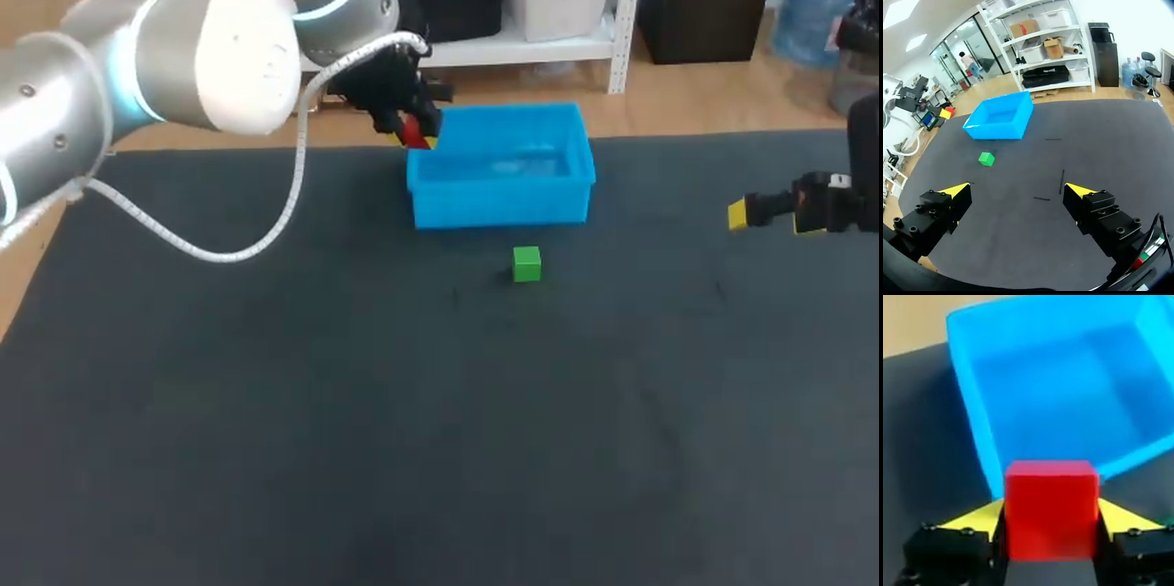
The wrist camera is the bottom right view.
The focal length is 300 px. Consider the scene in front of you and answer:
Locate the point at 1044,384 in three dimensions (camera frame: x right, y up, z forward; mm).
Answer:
(16, 54, 287)

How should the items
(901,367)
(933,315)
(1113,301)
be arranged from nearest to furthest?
1. (1113,301)
2. (901,367)
3. (933,315)

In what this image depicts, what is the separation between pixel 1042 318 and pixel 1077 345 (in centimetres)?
5.8

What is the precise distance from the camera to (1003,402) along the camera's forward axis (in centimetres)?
27.7

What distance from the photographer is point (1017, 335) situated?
0.898 feet

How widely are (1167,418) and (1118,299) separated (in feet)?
0.44

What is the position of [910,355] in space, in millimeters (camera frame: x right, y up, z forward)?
(-131, 89, 299)

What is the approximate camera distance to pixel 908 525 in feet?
0.81

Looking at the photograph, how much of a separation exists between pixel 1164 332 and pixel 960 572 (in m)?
0.30

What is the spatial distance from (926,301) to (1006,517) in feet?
4.42

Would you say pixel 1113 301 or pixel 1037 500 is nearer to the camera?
pixel 1037 500

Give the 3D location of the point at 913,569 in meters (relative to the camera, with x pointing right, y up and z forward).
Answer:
(-0.035, -0.040, 0.080)

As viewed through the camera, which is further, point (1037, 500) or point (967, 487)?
point (967, 487)

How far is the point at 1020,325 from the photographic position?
0.864ft

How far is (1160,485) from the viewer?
10.52 inches

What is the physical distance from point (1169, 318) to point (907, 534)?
0.33 m

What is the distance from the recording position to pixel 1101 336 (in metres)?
0.31

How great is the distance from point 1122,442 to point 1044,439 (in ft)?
0.24

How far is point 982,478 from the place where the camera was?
10.39 inches

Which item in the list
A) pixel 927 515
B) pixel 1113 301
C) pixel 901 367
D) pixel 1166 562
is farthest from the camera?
pixel 901 367

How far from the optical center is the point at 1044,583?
0.24 m

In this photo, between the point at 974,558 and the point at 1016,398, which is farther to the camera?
the point at 1016,398

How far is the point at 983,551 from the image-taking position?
0.08 metres
